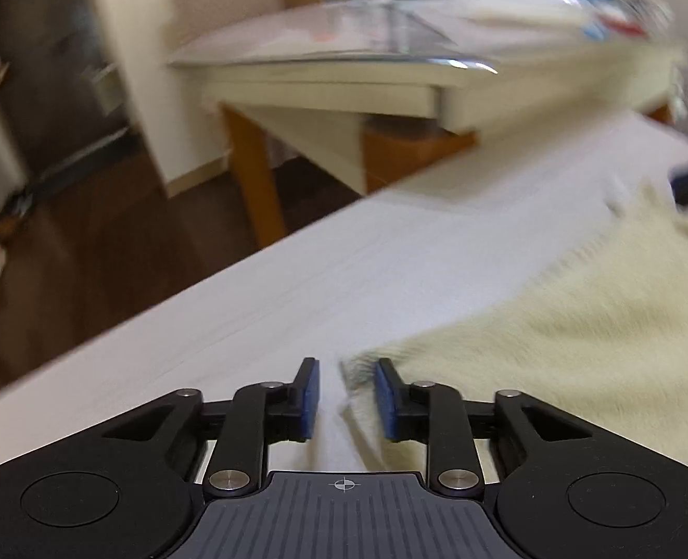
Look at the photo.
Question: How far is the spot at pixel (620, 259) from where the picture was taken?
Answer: 20 cm.

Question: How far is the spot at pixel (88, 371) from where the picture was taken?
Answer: 20 cm.

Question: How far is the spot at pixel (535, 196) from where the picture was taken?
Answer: 26 cm.

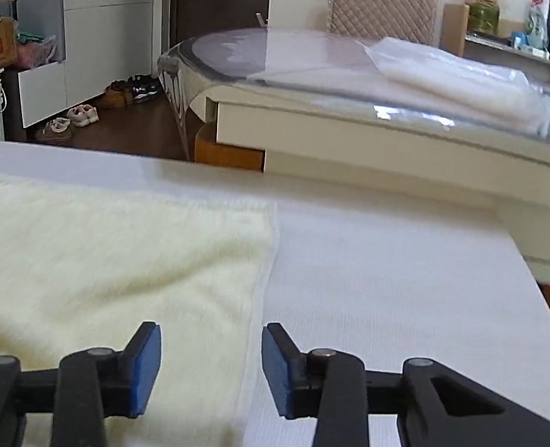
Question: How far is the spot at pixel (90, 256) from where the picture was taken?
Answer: 27 cm.

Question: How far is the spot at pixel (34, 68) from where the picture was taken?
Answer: 197 cm.

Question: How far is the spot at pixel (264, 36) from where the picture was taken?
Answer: 77 cm.

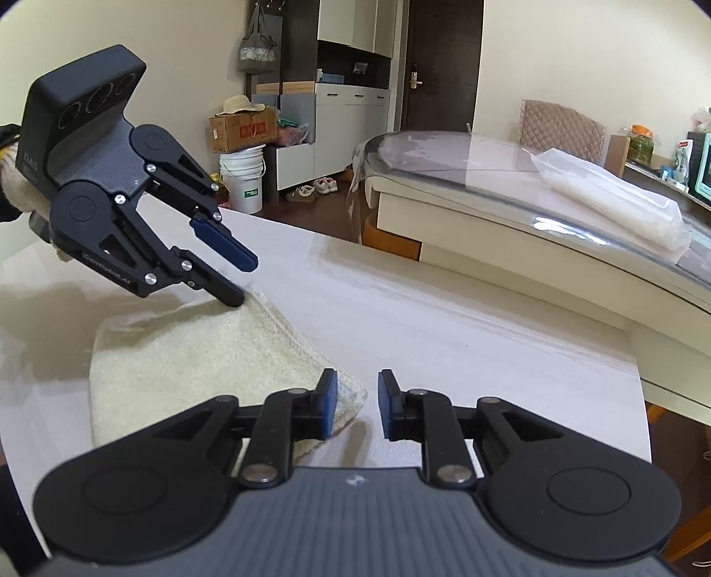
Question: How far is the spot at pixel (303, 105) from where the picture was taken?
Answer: 212 cm.

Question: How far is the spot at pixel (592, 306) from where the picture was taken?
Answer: 25 cm.

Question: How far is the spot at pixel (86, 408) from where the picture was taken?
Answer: 15 cm.

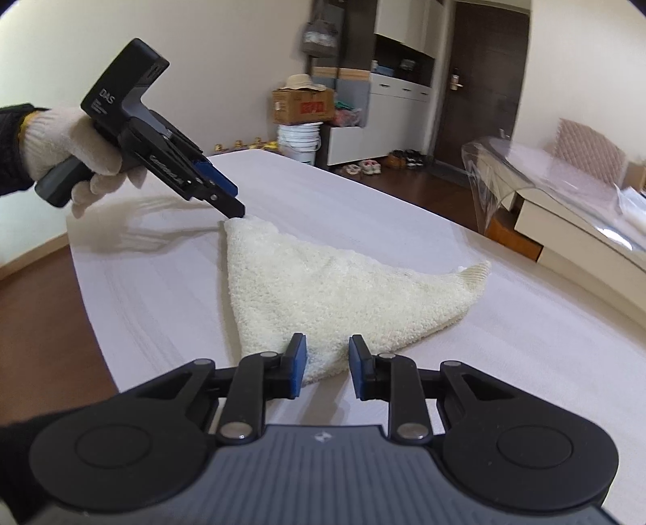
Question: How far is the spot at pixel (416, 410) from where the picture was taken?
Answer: 6 cm.

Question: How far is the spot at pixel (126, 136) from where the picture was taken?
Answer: 17 cm.

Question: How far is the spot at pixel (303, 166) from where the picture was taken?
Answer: 48 cm.

